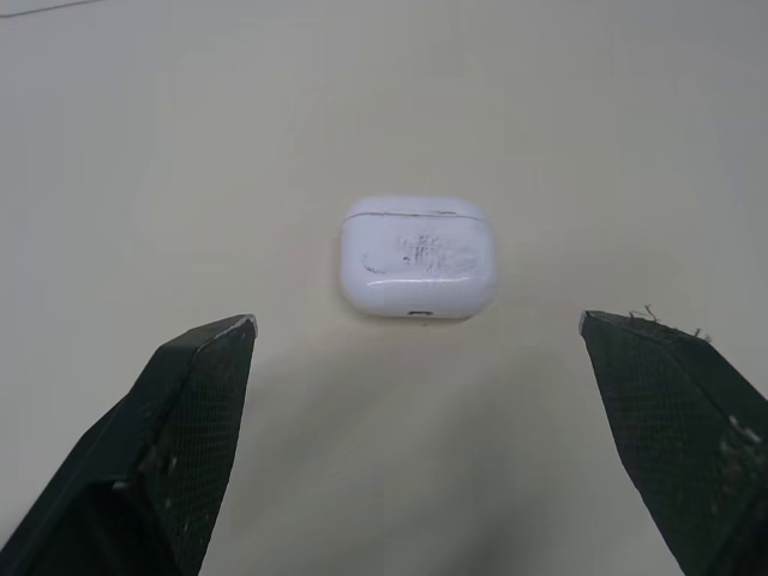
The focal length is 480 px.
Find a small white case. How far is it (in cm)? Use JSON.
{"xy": [417, 255], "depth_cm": 14.4}
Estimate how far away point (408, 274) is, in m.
0.141
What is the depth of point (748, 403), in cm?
6.2
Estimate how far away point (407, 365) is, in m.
0.147
